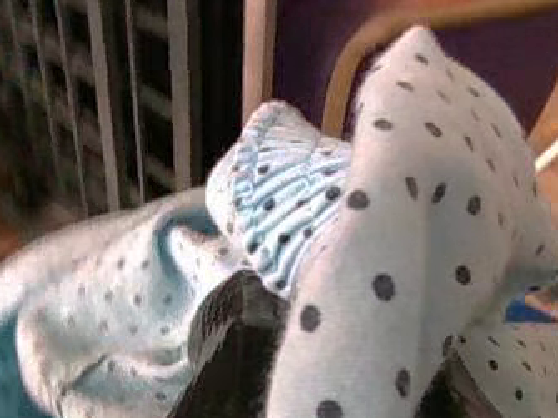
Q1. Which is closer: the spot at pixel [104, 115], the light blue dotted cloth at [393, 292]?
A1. It's the light blue dotted cloth at [393, 292].

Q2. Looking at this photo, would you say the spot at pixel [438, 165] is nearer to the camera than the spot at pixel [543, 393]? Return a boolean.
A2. true

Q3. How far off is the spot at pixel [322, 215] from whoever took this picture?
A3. Maybe 7.4 centimeters.

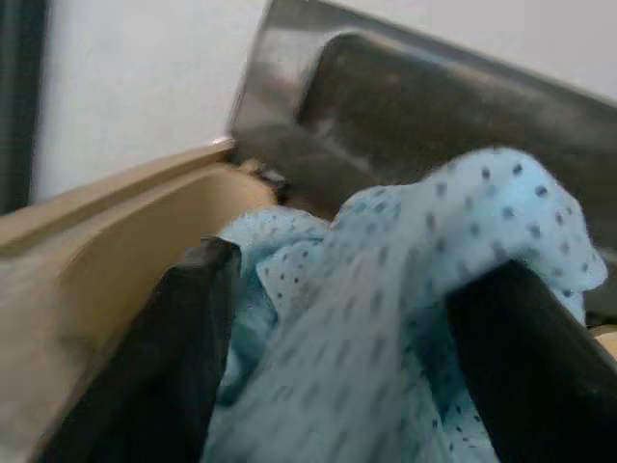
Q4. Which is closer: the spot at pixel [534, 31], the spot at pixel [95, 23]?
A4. It's the spot at pixel [534, 31].

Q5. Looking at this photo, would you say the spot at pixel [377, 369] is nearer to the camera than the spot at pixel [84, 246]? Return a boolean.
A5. true

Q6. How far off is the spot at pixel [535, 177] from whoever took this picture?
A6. Maybe 6.6 centimeters.

